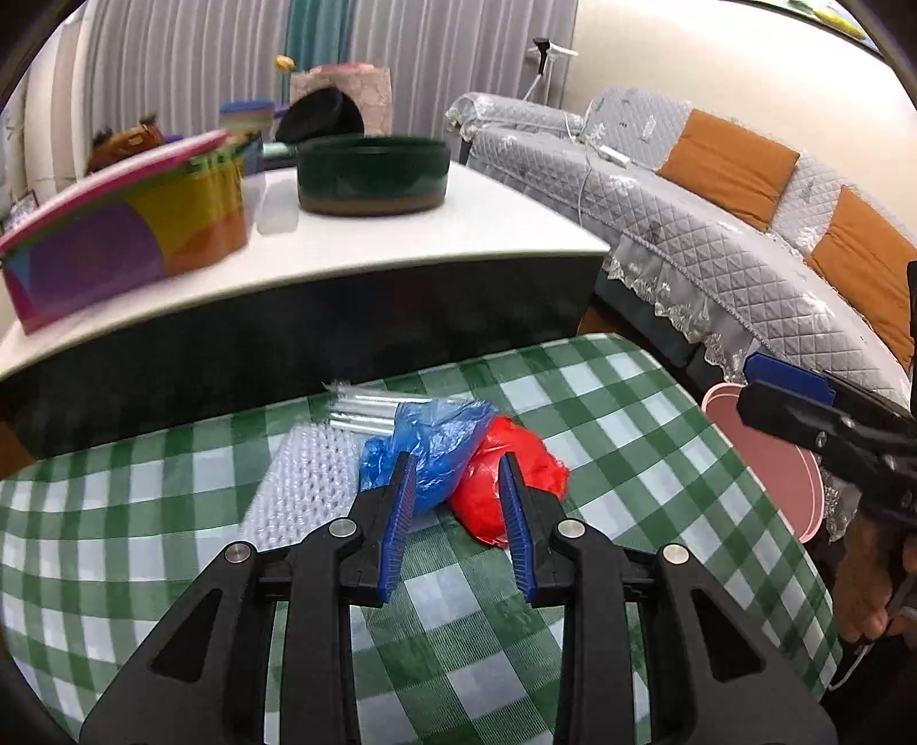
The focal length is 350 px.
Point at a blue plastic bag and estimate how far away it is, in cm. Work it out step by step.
Position in the image: (444, 430)
Opposite edges: (394, 429), (465, 468)
Size in pixels = sqrt((465 - 394)^2 + (468 - 429)^2) = 81 px
True size: about 4.0 cm
Distance = focal length * true size / size in pixels = 350 * 4.0 / 81 = 17.3 cm
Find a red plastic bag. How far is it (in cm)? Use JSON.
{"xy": [475, 497], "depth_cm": 18.6}
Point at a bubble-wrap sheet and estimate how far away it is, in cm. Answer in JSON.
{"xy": [310, 485], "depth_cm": 16.4}
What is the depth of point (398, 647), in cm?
13.7
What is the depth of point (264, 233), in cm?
22.4
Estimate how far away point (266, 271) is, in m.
0.185
